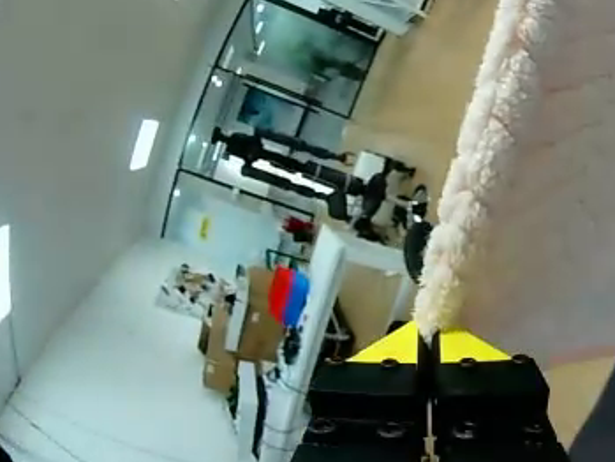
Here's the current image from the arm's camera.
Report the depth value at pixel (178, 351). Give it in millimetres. Maybe 2870 mm.
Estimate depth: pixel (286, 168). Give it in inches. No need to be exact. Around 103 in.
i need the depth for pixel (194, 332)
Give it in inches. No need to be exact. I'd say 126 in.
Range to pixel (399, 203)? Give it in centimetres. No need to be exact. Roughly 249 cm.
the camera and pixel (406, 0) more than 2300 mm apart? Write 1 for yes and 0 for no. 1
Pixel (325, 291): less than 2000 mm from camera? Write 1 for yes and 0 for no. 1
